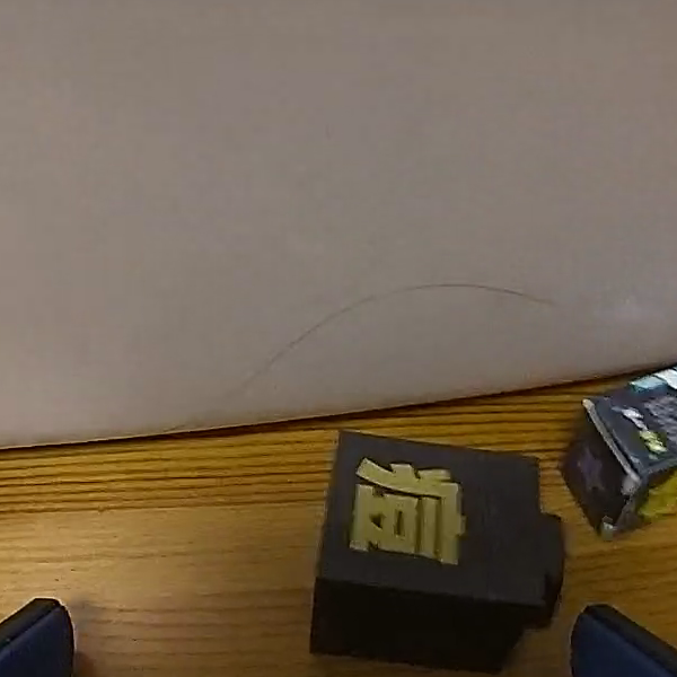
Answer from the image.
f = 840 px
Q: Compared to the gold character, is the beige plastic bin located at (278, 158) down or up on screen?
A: up
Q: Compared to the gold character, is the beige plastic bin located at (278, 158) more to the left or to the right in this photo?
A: left
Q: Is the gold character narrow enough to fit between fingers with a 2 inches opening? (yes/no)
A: yes
